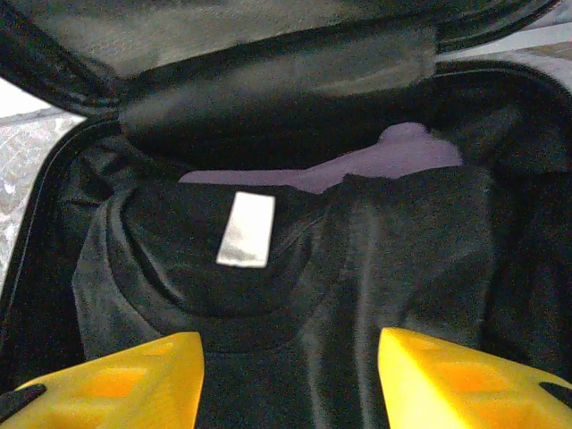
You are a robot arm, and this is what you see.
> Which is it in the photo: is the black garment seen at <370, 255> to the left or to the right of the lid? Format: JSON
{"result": "right"}
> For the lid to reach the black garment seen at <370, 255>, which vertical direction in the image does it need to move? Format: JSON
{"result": "down"}
